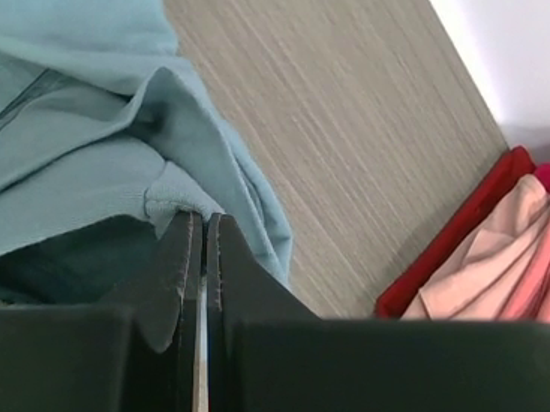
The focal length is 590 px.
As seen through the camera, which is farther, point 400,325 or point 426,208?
point 426,208

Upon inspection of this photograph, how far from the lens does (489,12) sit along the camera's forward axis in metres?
0.471

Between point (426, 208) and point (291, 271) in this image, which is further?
point (426, 208)

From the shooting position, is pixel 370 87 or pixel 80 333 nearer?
pixel 80 333

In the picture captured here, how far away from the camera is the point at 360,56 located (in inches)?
17.36

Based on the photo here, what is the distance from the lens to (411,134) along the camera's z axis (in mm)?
472

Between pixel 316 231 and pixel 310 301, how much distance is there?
0.163 feet

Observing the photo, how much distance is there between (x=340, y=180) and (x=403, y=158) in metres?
0.065

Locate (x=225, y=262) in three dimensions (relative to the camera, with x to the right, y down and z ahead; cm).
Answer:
(-0.9, 1.0, 10.6)

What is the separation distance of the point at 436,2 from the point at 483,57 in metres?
0.063

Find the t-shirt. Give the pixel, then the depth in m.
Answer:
(6, 96), 0.292 m

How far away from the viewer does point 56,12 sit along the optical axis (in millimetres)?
304

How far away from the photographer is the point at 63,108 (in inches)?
11.29

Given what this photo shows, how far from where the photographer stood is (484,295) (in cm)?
42.2

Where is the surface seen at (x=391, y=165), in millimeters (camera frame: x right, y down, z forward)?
(89, -32, 463)

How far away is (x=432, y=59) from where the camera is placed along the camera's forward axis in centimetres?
48.2

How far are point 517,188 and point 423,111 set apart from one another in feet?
0.311

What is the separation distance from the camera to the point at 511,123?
53.4 cm
